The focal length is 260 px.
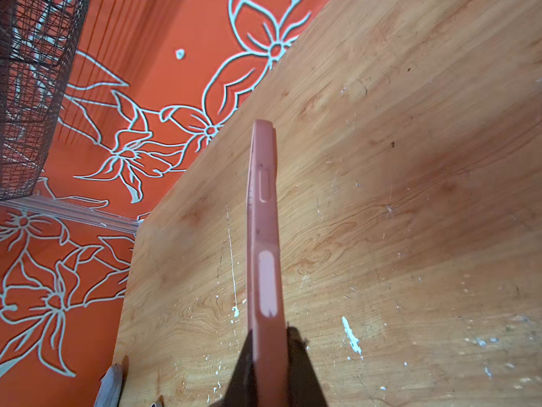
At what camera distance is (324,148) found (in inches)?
12.06

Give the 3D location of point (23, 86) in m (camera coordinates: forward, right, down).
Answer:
(0.482, -0.459, -0.204)

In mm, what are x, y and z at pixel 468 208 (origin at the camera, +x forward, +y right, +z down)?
(181, 137, 3)

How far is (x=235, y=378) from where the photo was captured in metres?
0.072

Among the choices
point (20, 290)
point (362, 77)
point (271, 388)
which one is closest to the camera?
point (271, 388)

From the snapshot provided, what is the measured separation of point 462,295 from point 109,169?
0.779 m

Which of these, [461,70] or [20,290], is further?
[20,290]

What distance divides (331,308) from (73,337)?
78.3 centimetres

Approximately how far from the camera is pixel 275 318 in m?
0.082

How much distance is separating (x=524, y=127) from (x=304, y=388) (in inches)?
8.18

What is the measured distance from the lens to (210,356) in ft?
1.226

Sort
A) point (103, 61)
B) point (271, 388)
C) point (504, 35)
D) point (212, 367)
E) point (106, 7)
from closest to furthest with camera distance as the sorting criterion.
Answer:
point (271, 388)
point (504, 35)
point (212, 367)
point (106, 7)
point (103, 61)

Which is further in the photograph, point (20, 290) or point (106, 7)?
point (20, 290)

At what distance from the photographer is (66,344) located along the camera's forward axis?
2.298 ft

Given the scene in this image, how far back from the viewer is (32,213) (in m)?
0.762

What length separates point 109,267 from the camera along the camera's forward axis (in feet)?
2.740

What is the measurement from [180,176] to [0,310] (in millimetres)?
515

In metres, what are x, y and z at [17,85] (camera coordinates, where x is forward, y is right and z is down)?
(0.477, -0.465, -0.203)

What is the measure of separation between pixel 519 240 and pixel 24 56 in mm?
681

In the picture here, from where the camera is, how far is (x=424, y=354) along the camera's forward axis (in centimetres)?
18.1

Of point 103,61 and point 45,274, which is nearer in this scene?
point 103,61

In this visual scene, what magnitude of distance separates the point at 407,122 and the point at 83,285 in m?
0.904

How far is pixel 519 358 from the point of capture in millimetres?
147
